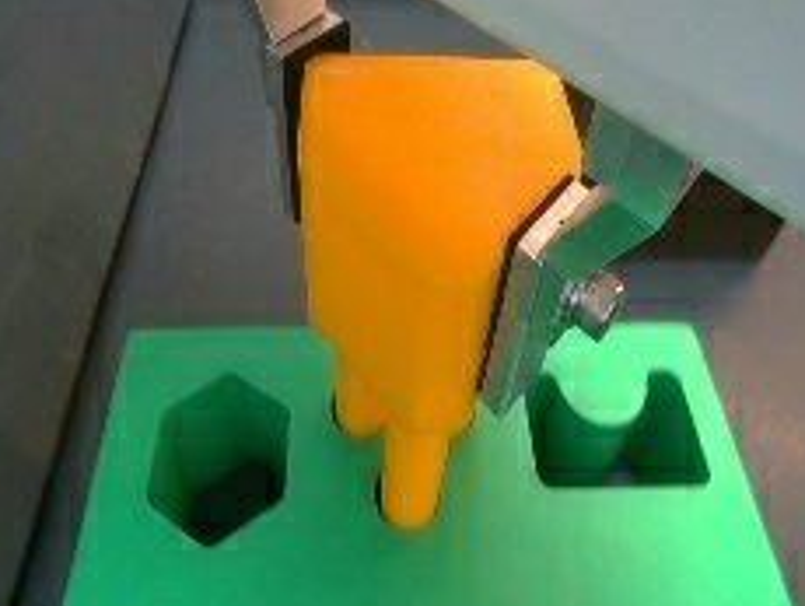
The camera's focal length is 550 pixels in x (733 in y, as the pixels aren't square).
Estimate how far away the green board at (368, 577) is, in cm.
17.8
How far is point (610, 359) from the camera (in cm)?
21.5
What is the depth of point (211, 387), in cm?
21.2
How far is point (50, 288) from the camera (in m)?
0.265
